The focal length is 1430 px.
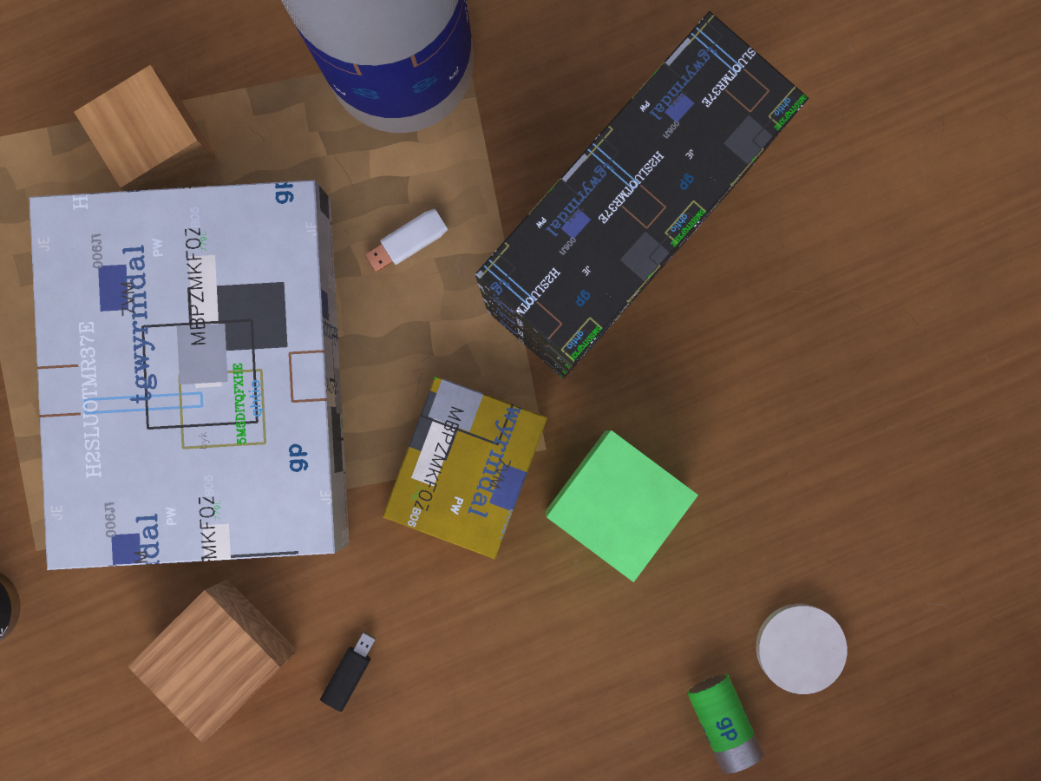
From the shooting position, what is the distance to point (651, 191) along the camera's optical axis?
641 millimetres

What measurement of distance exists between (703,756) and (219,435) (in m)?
0.34

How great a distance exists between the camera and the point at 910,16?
84.5 cm

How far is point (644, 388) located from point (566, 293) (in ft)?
0.69

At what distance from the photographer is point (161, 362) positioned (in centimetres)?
77.7

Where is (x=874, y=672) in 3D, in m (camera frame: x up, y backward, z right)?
(-0.164, -0.834, 0.207)

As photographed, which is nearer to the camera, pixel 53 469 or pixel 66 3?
pixel 53 469

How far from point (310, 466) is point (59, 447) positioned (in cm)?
13.7

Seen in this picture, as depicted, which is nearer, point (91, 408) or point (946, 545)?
point (91, 408)

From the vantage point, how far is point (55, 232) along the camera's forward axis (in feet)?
2.56

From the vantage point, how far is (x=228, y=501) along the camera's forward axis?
77.5cm

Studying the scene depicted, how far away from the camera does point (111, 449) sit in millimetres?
776

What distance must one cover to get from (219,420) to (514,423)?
0.16m

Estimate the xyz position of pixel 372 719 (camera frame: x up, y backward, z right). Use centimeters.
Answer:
(-19.3, -83.4, -8.7)

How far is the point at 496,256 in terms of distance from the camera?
2.100 ft

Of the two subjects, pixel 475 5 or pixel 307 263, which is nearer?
pixel 307 263

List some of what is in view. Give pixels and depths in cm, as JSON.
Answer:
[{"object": "cube", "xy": [620, 504], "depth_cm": 77.8}, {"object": "plug", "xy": [348, 673], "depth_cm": 82.2}]

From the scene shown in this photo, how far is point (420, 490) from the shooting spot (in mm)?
810
